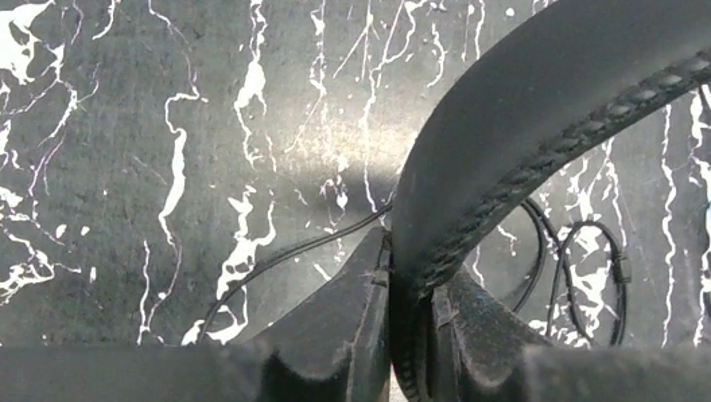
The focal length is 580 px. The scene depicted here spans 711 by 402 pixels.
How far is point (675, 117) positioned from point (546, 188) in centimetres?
11.2

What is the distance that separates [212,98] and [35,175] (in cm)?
9.9

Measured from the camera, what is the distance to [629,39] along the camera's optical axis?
0.250 ft

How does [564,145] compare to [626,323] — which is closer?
[564,145]

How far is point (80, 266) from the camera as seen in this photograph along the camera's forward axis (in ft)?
1.080

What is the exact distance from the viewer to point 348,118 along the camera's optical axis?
34.9 centimetres

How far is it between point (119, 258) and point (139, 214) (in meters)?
0.026

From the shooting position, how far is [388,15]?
35.3 centimetres

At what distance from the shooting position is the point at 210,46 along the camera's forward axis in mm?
339

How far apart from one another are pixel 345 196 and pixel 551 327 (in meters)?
0.157

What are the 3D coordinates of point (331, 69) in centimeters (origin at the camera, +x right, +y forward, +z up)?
(-1.3, 34.8, 7.9)

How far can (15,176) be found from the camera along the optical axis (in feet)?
1.066

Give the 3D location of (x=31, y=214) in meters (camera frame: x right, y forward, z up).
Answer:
(-0.170, 0.326, -0.007)

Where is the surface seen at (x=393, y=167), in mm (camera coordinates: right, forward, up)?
(24, 353, 21)

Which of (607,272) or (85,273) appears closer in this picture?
(85,273)

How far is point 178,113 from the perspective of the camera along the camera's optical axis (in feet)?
1.104

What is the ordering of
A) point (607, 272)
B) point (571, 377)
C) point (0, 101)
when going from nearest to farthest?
point (571, 377) < point (0, 101) < point (607, 272)

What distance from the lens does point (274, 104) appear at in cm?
34.4

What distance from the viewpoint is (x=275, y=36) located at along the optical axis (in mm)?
344

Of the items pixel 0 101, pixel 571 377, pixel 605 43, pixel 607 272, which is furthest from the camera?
pixel 607 272

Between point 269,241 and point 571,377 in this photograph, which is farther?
point 269,241

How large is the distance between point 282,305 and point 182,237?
6.8 centimetres
